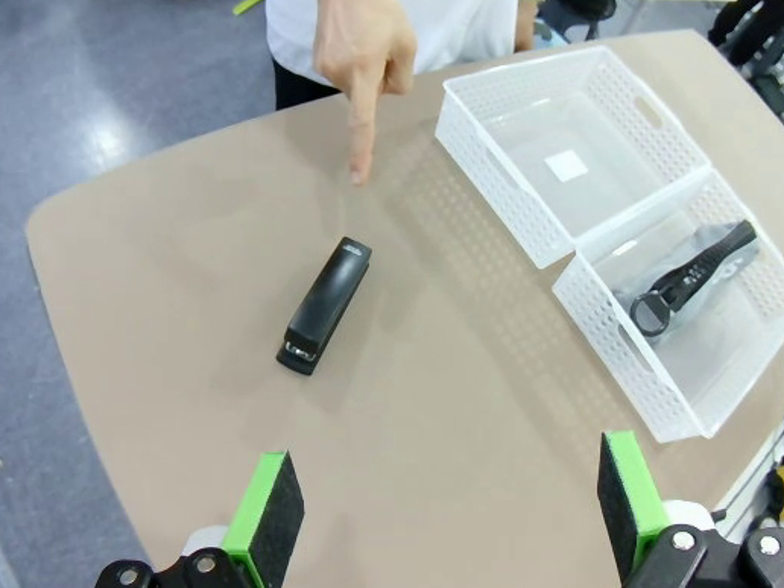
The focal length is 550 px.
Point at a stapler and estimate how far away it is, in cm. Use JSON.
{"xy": [325, 306], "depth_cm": 42.1}
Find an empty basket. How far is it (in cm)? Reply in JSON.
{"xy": [485, 172], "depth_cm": 54.6}
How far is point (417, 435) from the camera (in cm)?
44.6
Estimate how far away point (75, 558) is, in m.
1.017
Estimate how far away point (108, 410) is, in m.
0.392
